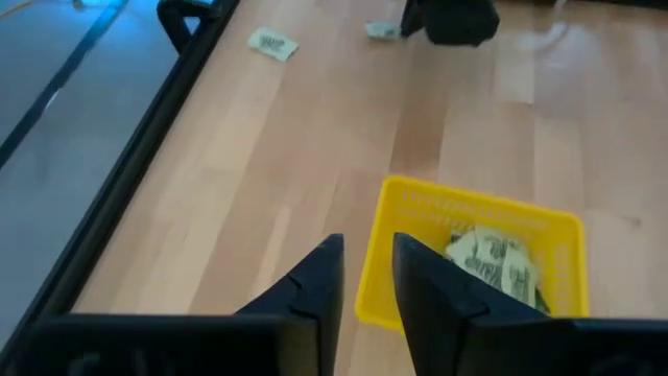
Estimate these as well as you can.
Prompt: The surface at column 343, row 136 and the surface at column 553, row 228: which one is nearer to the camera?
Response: The surface at column 553, row 228 is in front.

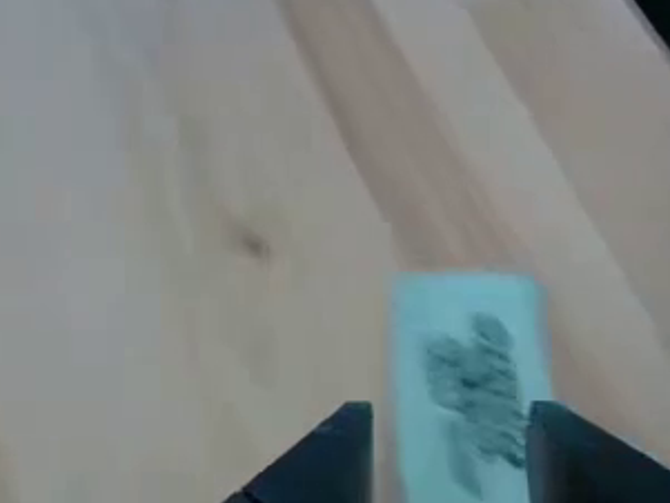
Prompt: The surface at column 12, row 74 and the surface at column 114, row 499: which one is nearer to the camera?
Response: The surface at column 114, row 499 is in front.

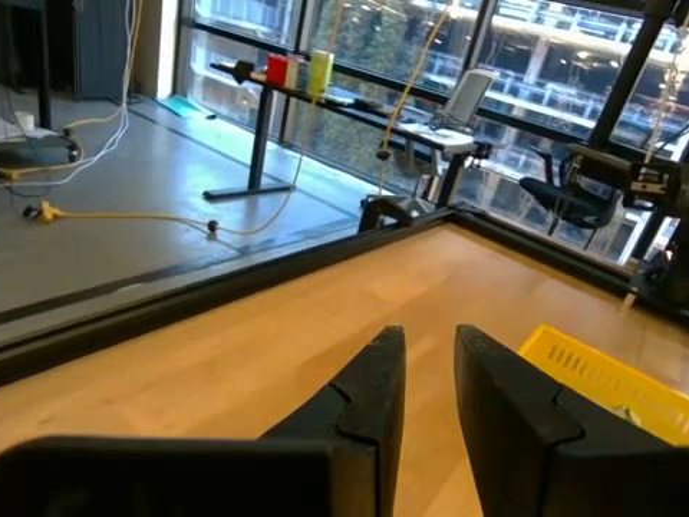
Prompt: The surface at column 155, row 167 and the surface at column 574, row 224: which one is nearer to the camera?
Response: The surface at column 574, row 224 is in front.

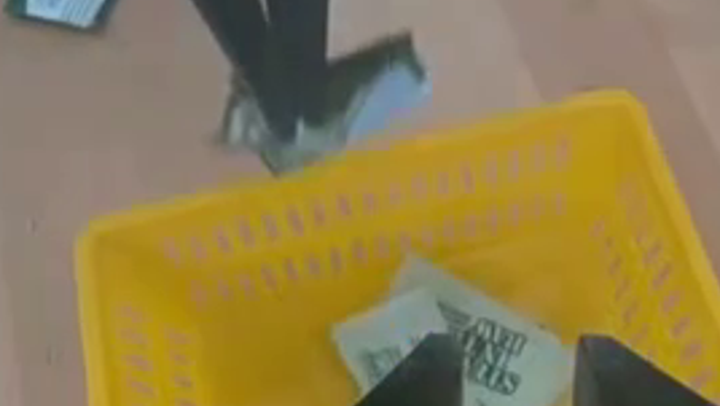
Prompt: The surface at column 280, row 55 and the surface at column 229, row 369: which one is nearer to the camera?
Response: The surface at column 280, row 55 is in front.

